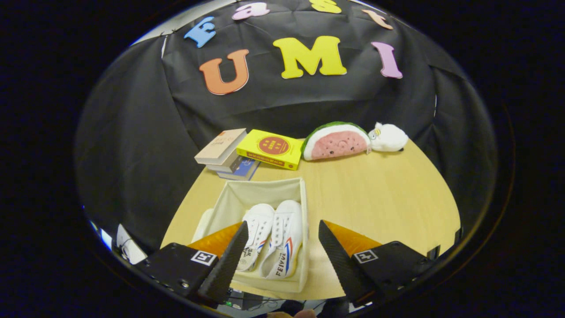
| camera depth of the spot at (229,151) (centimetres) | 58.3 |
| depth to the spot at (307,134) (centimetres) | 83.3 |
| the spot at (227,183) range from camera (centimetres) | 33.1 |
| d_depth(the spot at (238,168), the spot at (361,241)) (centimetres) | 48.8 |
